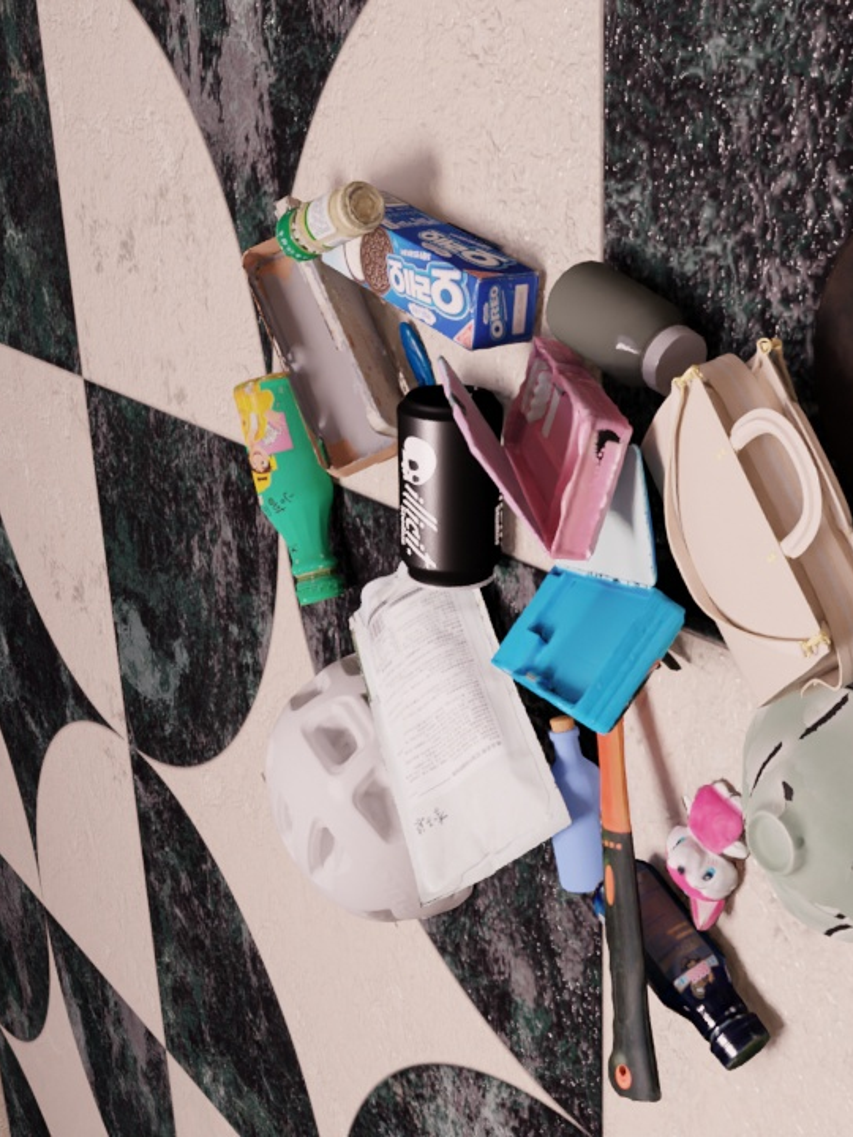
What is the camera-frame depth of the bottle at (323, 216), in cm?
109.2
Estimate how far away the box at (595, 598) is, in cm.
95.3
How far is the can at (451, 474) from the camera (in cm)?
111.2
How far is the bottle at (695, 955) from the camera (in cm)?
103.4
